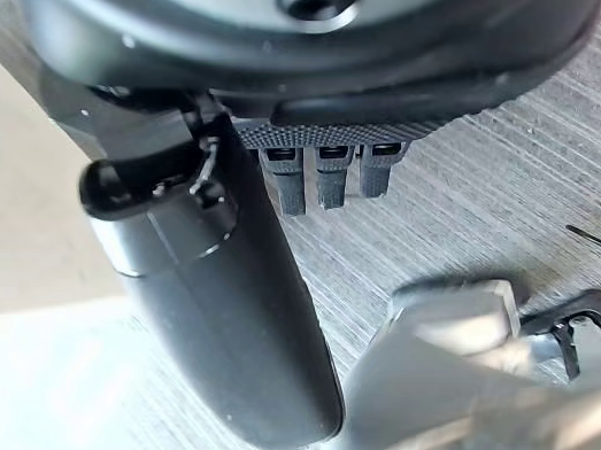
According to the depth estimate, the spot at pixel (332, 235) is 65.7 centimetres from the camera.
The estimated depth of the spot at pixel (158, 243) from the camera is 6.2 centimetres.
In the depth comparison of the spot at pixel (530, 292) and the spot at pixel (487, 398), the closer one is the spot at pixel (487, 398).
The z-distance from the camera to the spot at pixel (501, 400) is 16.2 centimetres.
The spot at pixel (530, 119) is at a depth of 56.6 centimetres.
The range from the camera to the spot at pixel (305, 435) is 10.0 centimetres.
